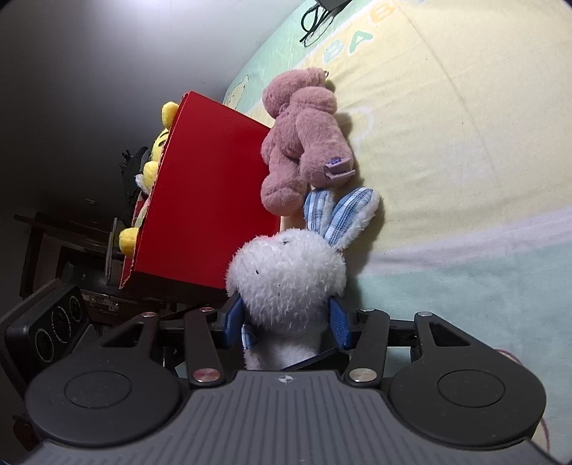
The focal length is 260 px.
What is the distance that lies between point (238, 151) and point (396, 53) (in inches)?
7.08

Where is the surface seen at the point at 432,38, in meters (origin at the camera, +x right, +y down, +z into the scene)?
(0.119, -0.159, 0.150)

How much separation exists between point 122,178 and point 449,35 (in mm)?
1510

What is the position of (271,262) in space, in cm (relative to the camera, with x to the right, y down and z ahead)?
(-0.8, 1.5, 12.8)

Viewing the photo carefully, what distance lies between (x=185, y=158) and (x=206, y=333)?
18.0 cm

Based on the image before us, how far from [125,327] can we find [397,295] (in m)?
0.135

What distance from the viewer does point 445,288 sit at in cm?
11.8

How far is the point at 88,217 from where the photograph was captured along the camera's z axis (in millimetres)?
1832

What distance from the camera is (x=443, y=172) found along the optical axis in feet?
0.440

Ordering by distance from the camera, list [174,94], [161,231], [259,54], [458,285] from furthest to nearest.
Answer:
[174,94] → [259,54] → [161,231] → [458,285]

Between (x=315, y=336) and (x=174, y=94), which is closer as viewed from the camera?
(x=315, y=336)

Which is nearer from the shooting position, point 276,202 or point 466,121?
point 466,121

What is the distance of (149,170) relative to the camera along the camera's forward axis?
20.2 cm

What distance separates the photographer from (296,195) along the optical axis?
0.716 ft

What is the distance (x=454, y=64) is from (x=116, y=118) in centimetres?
105.9

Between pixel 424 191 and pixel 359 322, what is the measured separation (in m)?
0.092

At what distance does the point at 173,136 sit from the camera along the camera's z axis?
0.213 meters

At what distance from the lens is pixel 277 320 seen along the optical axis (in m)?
0.122

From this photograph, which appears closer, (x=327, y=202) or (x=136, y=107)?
(x=327, y=202)

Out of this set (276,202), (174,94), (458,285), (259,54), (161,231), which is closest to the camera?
(458,285)

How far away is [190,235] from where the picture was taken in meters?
0.205

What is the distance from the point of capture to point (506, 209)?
98 mm

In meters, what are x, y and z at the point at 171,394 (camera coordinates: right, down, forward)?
(-0.025, 0.035, 0.046)
